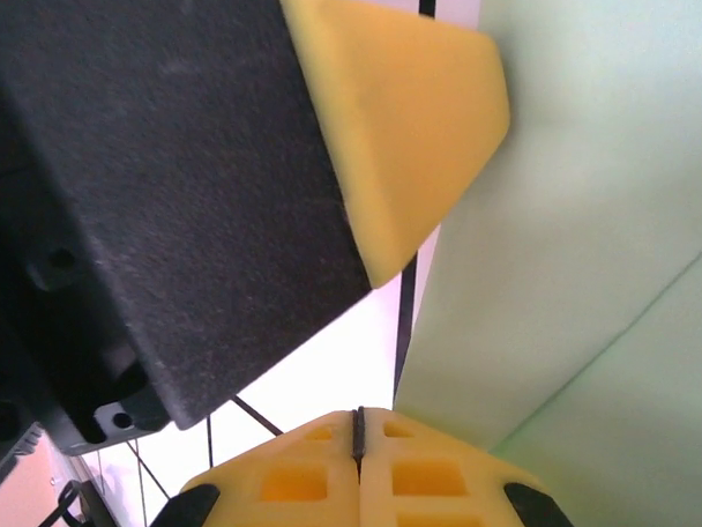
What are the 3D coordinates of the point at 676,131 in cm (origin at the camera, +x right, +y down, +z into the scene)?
(4.4, -1.8, 6.2)

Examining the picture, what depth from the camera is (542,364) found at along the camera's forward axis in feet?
0.27

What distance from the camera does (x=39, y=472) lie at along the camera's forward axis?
0.57 m

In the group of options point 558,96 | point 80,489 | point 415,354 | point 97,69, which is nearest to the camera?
point 97,69

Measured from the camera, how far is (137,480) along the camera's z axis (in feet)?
0.96

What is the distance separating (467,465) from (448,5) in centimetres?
7.8

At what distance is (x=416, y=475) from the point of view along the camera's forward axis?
7.1cm

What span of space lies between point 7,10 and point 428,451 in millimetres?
76

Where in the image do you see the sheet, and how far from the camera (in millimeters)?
(581,216), 72 millimeters

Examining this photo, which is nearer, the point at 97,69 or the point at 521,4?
the point at 97,69

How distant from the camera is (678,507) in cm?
6.9

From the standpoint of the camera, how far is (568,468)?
0.08 meters

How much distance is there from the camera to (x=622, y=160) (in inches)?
2.62

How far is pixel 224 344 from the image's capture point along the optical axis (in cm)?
5.9

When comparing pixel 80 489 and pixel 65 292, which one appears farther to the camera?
pixel 80 489

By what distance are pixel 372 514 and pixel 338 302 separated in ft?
0.09

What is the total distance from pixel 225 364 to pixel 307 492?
2.8 cm

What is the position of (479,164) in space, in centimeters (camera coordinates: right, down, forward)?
(2.0, -1.5, 7.0)
